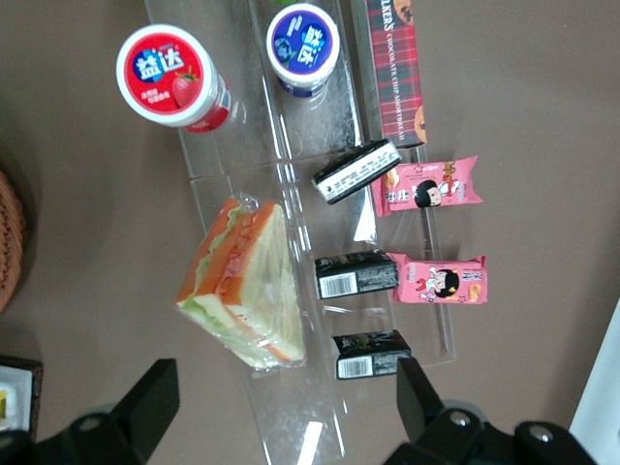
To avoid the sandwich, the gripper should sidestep right.
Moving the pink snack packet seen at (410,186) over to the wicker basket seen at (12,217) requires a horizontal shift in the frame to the left.
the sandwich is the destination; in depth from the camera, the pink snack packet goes closer
